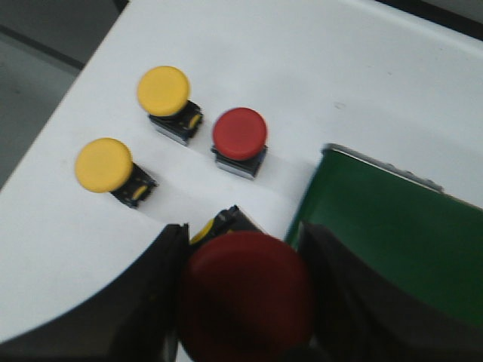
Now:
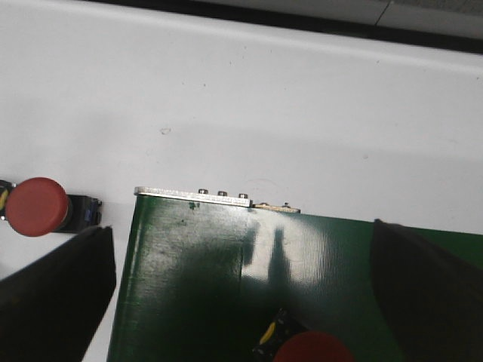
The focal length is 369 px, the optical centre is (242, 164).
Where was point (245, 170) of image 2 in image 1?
[409, 165]
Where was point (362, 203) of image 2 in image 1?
out of view
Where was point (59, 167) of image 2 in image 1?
hidden
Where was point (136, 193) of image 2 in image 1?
[326, 148]
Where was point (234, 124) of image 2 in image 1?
[408, 117]
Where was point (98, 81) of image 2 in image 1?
[287, 43]
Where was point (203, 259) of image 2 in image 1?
[378, 230]
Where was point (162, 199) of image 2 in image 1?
[352, 162]
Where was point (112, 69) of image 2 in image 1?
[303, 35]
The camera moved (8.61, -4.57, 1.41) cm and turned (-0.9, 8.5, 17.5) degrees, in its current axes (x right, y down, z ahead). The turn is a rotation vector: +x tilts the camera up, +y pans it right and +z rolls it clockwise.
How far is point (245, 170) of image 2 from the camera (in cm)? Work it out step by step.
Same point in image 1: (409, 165)
Lens distortion: small
Corrected for the turn = (409, 165) rotated by (0.9, -8.5, -17.5) degrees = (340, 120)
Disparity in x = 340 - 245 = 95 px
Pixels from centre = 340 - 242 = 98 px
Depth = (focal length · move right - pixels from centre · move ahead) / disparity = (369 · 8.61 - 98 · 1.41) / 95 = (3177.09 - 138.18) / 95 = 3038.91 / 95 = 32.0 cm
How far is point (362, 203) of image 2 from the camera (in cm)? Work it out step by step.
Same point in image 1: out of view, so can't triangulate
Depth by eye ≈ 32.1 cm
